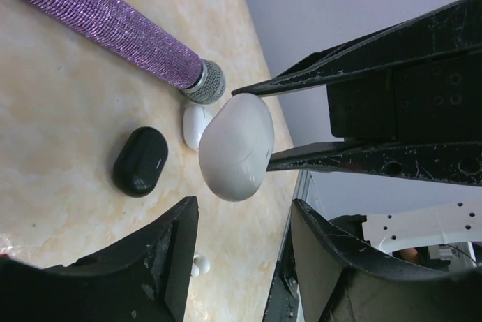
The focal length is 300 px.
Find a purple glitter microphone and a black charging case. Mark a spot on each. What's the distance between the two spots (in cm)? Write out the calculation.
Purple glitter microphone: at (104, 20), depth ≈ 21.9 cm
Black charging case: at (141, 158), depth ≈ 24.2 cm
Gap across the image ≈ 10.3 cm
Depth gap = 24.2 - 21.9 = 2.3 cm
Total distance = √(gap across the image² + depth gap²) = √(10.3² + 2.3²) = 10.6 cm
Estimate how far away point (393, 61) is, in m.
0.148
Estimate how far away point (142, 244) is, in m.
0.090
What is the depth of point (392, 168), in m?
0.158
